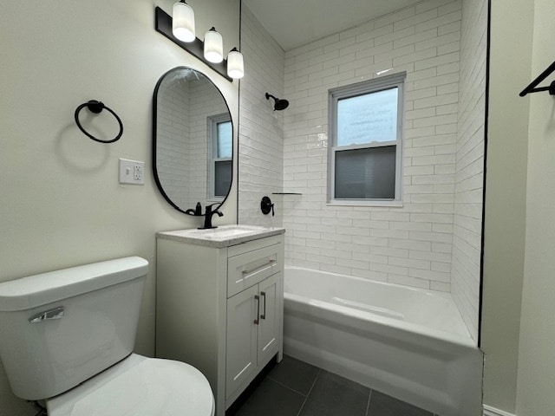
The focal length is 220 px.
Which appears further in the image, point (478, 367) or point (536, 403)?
point (478, 367)

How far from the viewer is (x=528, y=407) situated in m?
0.94

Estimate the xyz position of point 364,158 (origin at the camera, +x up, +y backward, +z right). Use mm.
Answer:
(493, -2215, 861)

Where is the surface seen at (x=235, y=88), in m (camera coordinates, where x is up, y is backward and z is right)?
(0.98, -1.85, -0.35)

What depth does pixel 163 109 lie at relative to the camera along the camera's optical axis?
51.1 inches

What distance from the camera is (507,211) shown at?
1.04 meters

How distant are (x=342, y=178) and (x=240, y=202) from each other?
3.61ft

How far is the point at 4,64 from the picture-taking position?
2.54 feet

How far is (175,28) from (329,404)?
2.25 metres

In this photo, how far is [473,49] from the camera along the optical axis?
136 cm

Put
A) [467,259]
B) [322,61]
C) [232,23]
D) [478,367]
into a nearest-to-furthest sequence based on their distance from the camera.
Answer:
[478,367] < [467,259] < [232,23] < [322,61]

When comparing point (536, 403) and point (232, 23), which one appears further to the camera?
point (232, 23)

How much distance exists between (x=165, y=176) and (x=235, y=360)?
1.08 metres

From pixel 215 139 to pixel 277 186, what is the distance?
94 centimetres

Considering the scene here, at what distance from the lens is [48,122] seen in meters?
0.88

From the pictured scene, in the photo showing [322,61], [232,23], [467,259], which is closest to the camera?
[467,259]

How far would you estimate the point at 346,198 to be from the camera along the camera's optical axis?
7.55 feet

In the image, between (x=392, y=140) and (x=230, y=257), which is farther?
(x=392, y=140)

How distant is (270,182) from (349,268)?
45.8 inches

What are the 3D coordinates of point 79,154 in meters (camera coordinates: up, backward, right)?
(0.23, -0.96, -0.85)

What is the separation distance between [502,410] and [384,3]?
9.20ft

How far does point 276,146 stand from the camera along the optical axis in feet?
7.90

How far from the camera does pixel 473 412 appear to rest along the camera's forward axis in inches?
45.1
